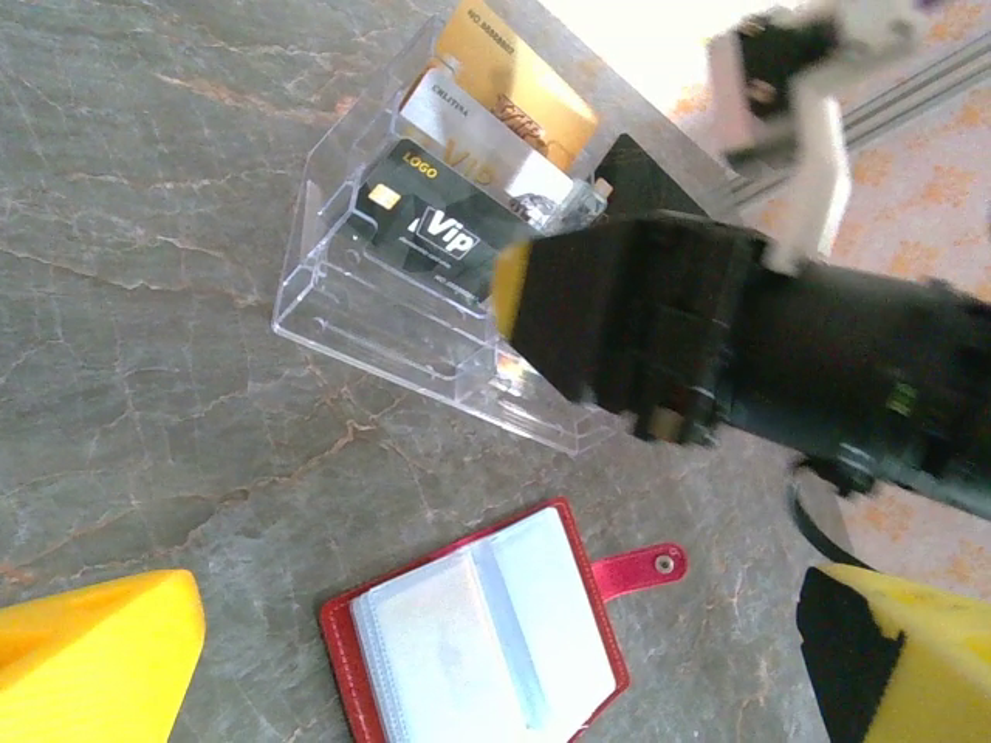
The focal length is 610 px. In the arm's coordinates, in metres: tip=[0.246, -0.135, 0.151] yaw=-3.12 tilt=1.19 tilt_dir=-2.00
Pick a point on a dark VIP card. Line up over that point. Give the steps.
Dark VIP card: at (438, 228)
Going straight down, the gripper lands at: (150, 661)
Error right in the image ≈ 0.056 m
Error up in the image ≈ 0.175 m
Image right, in the arm's axes = (cos(yaw), sin(yaw)) = (cos(-3.12), sin(-3.12)) = (-1.000, -0.022)
Image up, in the arm's axes = (-sin(yaw), cos(yaw)) = (0.022, -1.000)
Move = error right × image right + error up × image up = 0.056 × (-1.000, -0.022) + 0.175 × (0.022, -1.000) = (-0.052, -0.176) m
Goal = tip + move = (0.246, -0.135) + (-0.052, -0.176) = (0.194, -0.311) m
Distance to move = √((-0.052)² + (-0.176)²) = 0.184 m
Lined up before moving (within 0.02 m)? 0.184 ≥ 0.02, so no
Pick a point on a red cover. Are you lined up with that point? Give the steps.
Red cover: at (335, 612)
Going straight down, the gripper lands at: (150, 661)
Error right in the image ≈ 0.056 m
Error up in the image ≈ 0.020 m
Image right, in the arm's axes = (cos(yaw), sin(yaw)) = (cos(-3.12), sin(-3.12)) = (-1.000, -0.022)
Image up, in the arm's axes = (-sin(yaw), cos(yaw)) = (0.022, -1.000)
Move = error right × image right + error up × image up = 0.056 × (-1.000, -0.022) + 0.020 × (0.022, -1.000) = (-0.056, -0.021) m
Goal = tip + move = (0.246, -0.135) + (-0.056, -0.021) = (0.190, -0.156) m
Distance to move = √((-0.056)² + (-0.021)²) = 0.060 m
Lined up (within 0.02 m)? 0.060 ≥ 0.02, so no
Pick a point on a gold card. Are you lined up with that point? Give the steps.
Gold card: at (500, 70)
Going straight down, the gripper lands at: (150, 661)
Error right in the image ≈ 0.040 m
Error up in the image ≈ 0.214 m
Image right, in the arm's axes = (cos(yaw), sin(yaw)) = (cos(-3.12), sin(-3.12)) = (-1.000, -0.022)
Image up, in the arm's axes = (-sin(yaw), cos(yaw)) = (0.022, -1.000)
Move = error right × image right + error up × image up = 0.040 × (-1.000, -0.022) + 0.214 × (0.022, -1.000) = (-0.035, -0.215) m
Goal = tip + move = (0.246, -0.135) + (-0.035, -0.215) = (0.211, -0.350) m
Distance to move = √((-0.035)² + (-0.215)²) = 0.218 m
Lined up (within 0.02 m)? 0.218 ≥ 0.02, so no
